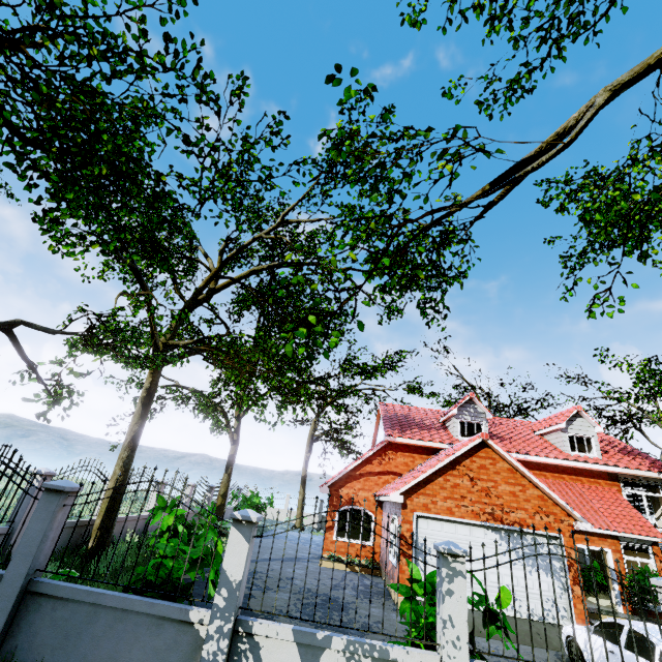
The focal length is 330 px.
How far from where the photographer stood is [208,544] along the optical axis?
49.1 ft

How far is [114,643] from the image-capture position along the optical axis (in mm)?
4770

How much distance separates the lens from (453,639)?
4.59m

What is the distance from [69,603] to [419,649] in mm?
5231

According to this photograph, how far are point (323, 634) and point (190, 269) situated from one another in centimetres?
1738

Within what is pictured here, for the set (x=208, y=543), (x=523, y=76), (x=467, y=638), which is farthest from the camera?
(x=208, y=543)

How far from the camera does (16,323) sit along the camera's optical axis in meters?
3.85

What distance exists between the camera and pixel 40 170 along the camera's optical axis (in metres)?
2.77

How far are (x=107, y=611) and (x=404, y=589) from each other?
5080mm

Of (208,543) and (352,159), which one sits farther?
(208,543)

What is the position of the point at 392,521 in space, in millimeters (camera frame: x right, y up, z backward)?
(2583, -8009, -13891)

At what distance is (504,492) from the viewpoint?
1223 cm

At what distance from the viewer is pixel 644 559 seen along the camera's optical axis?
568 inches

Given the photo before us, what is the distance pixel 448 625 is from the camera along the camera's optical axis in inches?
184

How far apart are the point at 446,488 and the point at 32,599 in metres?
11.6

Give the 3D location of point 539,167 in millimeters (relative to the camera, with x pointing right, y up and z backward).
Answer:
(2602, 2047, -4133)

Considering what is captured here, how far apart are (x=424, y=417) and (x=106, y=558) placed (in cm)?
1779

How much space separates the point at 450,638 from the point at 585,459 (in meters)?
18.2

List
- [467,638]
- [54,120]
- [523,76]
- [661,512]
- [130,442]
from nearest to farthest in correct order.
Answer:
[54,120], [467,638], [523,76], [130,442], [661,512]

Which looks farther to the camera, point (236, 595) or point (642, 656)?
point (642, 656)

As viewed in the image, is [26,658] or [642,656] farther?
[642,656]

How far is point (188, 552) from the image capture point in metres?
5.27

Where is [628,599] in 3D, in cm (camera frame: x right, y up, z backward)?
(1240, -1119, -1380)
